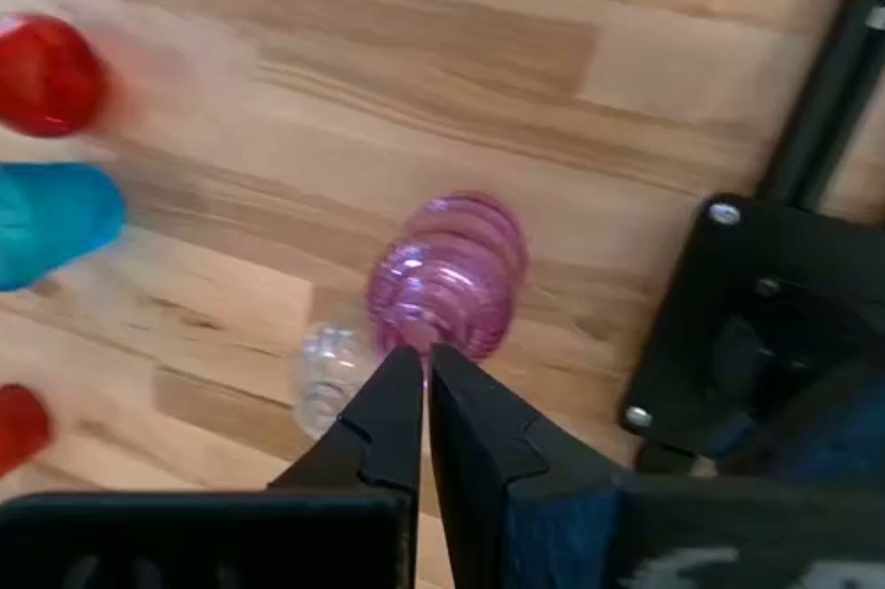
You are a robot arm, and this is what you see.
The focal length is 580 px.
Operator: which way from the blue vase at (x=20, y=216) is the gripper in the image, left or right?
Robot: right
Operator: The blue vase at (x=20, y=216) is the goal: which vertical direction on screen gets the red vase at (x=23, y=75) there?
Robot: down
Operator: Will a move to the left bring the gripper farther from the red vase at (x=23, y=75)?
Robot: No.
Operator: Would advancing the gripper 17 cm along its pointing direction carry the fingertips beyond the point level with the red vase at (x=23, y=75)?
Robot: No.
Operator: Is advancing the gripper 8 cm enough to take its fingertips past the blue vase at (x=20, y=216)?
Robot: No.
